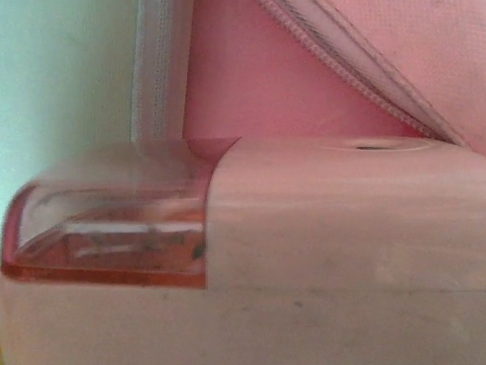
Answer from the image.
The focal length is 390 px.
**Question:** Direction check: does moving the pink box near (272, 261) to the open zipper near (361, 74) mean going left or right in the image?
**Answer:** right

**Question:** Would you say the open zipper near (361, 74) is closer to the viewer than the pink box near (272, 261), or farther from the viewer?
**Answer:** farther

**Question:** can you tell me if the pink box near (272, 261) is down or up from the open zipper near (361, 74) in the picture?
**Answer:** down

